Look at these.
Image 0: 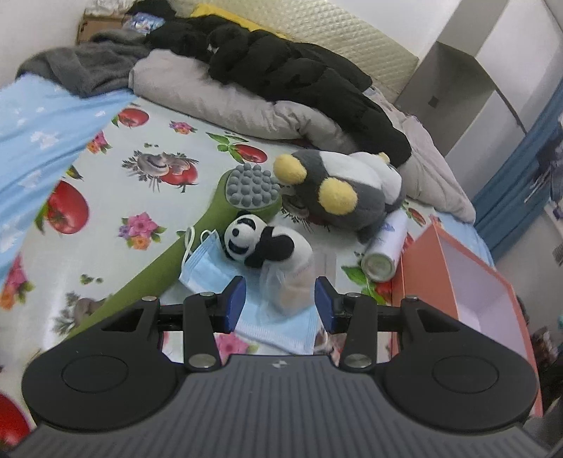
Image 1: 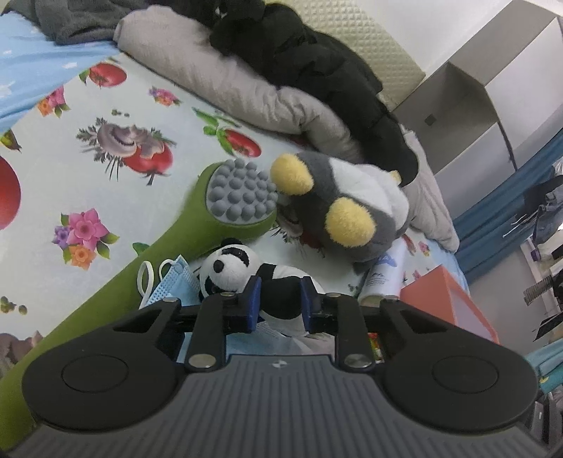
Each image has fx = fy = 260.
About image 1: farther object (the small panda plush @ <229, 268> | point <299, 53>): point <299, 53>
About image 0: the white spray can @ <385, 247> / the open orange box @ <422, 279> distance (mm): 83
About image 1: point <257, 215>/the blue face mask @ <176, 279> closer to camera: blue face mask @ <176, 279>
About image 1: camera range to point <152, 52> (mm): 353
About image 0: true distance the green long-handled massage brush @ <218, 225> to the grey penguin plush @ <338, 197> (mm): 165
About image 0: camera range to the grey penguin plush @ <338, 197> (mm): 358
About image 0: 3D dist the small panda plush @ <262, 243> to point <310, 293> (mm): 86
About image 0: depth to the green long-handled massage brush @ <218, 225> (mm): 326
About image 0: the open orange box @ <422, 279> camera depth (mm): 357
